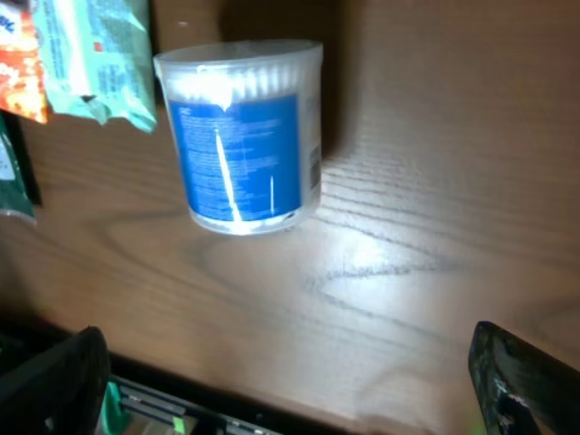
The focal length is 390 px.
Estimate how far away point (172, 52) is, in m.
0.190
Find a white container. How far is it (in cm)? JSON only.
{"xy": [241, 86], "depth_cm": 14.9}
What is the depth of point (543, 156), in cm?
19.9
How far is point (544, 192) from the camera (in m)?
0.207
